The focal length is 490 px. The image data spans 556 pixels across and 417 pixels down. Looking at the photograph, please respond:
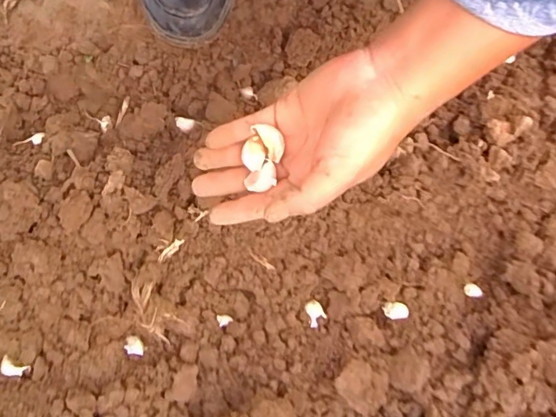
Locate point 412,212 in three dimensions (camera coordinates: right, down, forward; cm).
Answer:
(11.9, 0.1, 48.2)

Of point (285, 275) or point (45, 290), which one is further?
point (285, 275)

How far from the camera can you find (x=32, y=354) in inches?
16.63

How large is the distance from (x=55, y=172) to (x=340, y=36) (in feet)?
1.10

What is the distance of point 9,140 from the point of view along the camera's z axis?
468 millimetres

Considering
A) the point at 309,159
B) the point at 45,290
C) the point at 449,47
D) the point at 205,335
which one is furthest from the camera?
the point at 205,335

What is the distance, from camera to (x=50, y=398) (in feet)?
1.31

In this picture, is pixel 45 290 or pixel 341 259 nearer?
pixel 45 290

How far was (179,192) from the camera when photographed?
17.06 inches

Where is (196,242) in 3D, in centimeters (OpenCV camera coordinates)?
(-7.7, 3.0, 45.3)

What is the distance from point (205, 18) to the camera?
0.46 meters

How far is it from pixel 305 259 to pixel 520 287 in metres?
0.19

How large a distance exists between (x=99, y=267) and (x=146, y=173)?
94 mm

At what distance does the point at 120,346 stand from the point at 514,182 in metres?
0.39

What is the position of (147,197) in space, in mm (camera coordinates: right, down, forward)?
(-117, -10, 429)

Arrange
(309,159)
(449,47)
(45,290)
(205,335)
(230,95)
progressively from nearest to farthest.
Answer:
(449,47) → (309,159) → (45,290) → (205,335) → (230,95)

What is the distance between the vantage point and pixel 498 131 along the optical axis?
483mm

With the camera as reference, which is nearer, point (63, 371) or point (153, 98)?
point (63, 371)

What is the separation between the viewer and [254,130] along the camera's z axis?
34.9cm

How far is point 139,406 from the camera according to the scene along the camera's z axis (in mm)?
404

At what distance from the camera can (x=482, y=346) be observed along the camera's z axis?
1.591ft

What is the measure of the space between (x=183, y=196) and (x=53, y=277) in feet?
0.43

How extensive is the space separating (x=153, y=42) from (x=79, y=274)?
0.24 meters
